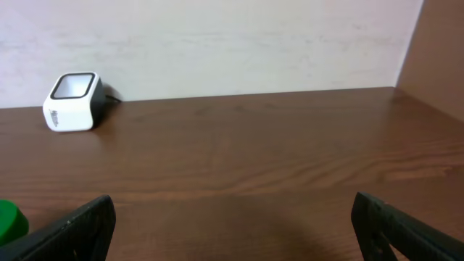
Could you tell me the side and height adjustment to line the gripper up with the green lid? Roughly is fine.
Left 18 centimetres and down 8 centimetres.

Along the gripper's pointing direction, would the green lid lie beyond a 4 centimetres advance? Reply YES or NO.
YES.

